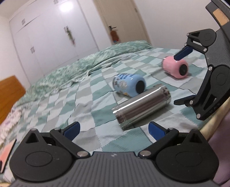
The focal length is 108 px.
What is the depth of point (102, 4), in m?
1.644
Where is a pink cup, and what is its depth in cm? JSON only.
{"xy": [175, 66], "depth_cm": 33.6}
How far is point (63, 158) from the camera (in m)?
0.051
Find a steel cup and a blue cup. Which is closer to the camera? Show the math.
Steel cup: at (141, 106), depth ≈ 24.0 cm
Blue cup: at (129, 84), depth ≈ 33.9 cm
Compare the depths: 24.0 < 33.9
Closer: steel cup
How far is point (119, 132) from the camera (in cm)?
24.9
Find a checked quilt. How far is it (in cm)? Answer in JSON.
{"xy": [89, 101], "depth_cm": 48.4}
